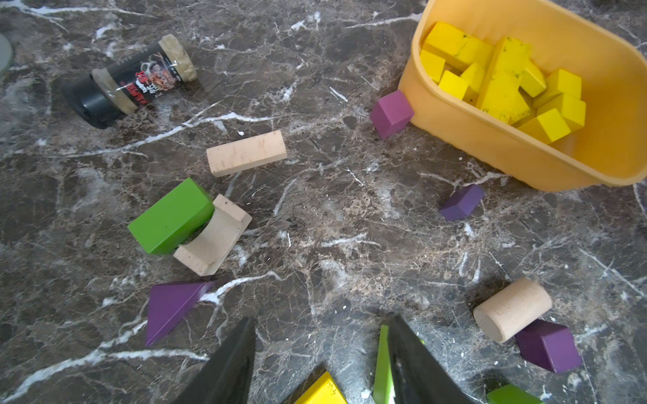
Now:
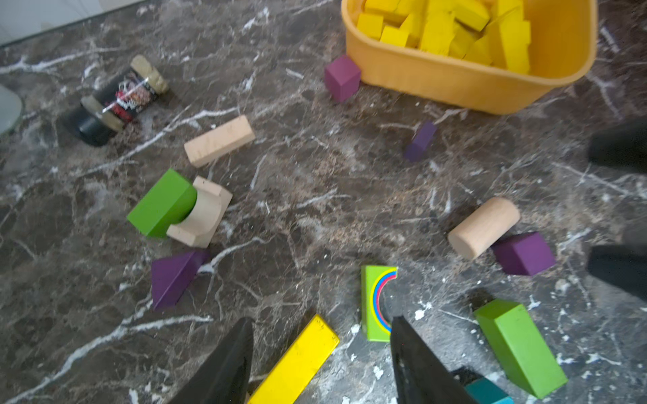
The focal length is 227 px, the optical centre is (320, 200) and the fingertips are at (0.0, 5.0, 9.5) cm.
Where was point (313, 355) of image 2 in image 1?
out of view
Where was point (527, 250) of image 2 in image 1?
[554, 345]
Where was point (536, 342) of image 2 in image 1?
out of view
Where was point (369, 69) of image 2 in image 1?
[420, 112]
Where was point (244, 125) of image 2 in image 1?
[279, 142]
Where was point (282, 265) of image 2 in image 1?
[296, 309]
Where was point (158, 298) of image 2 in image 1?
[154, 331]
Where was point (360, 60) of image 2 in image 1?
[414, 100]
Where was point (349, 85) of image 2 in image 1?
[398, 125]
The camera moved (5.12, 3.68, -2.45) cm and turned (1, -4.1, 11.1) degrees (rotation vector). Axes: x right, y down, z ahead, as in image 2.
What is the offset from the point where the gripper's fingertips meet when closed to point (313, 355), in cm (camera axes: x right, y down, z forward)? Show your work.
Same point in image 1: out of view, so can't triangulate
Estimated depth ≈ 20.0 cm
Right of the camera ≈ -0.7 cm
Down from the camera ≈ 12.8 cm
Offset = (right, down, depth) − fingertips = (-0.7, 12.8, 20.0) − (0.0, 5.0, 9.5) = (-0.7, 7.8, 10.5) cm
Between the fingers? no
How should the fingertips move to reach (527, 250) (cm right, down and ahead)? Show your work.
Same point in image 1: (554, 345)
Lens distortion: small
With the camera's turn undone = (554, 345) rotated by (-1, 4.1, -11.1) degrees = (620, 309)
Shift in x = 620 − 527 = 93 px
Pixels from centre = 620 − 320 = 300 px
Depth = (focal length × move right − pixels from centre × move ahead) ÷ shift = (227 × 5.12 − 300 × (-2.45)) ÷ 93 = (1162.24 − (-735)) ÷ 93 = 1897.24 ÷ 93 = 20.4 cm
Right of the camera ≈ 18.6 cm
Down from the camera ≈ 4.2 cm
Offset = (right, down, depth) − fingertips = (18.6, 4.2, 20.4) − (0.0, 5.0, 9.5) = (18.6, -0.8, 10.9) cm
Between the fingers? no
